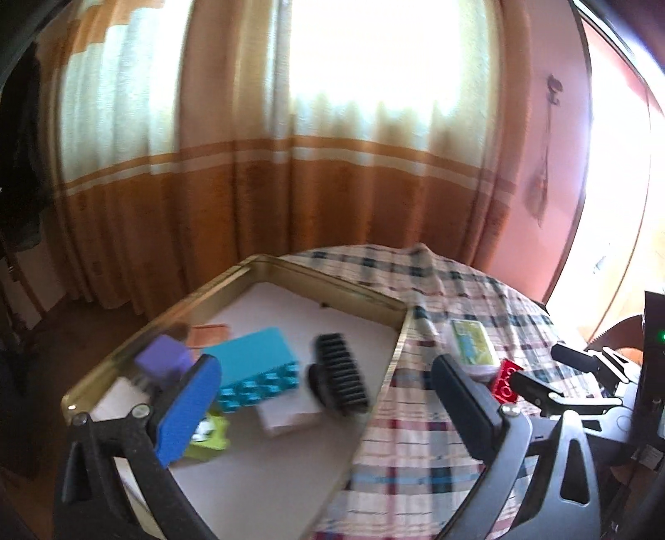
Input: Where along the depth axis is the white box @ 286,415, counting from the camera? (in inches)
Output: Approx. 6.3 in
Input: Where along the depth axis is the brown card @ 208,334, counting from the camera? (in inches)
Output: Approx. 8.9 in
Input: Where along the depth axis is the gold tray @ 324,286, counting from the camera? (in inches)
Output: Approx. 11.6 in
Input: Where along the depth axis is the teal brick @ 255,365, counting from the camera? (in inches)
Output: Approx. 6.2 in
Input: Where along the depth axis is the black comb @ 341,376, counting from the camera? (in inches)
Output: Approx. 7.0 in
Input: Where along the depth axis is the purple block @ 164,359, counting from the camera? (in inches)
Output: Approx. 6.6 in
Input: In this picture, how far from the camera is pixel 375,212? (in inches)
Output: Approx. 26.5 in
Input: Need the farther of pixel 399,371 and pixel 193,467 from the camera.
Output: Pixel 399,371
